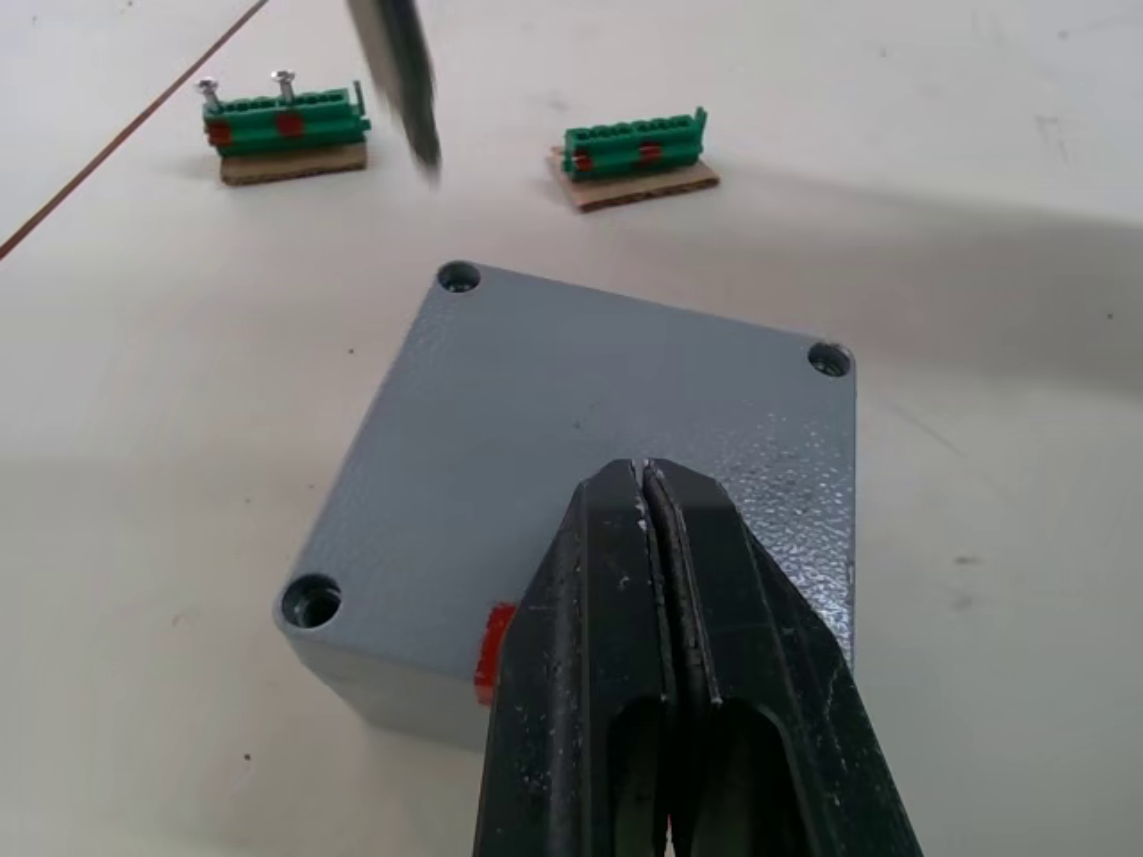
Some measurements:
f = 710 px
### If the robot picked up the small green terminal block at pixel (x=649, y=143), would it need to carry it left or right to reach the small metal screw?
left

### Is the small green terminal block at pixel (x=649, y=143) narrow enough to fit between fingers with a 3 centimeters opening? True or false?
true

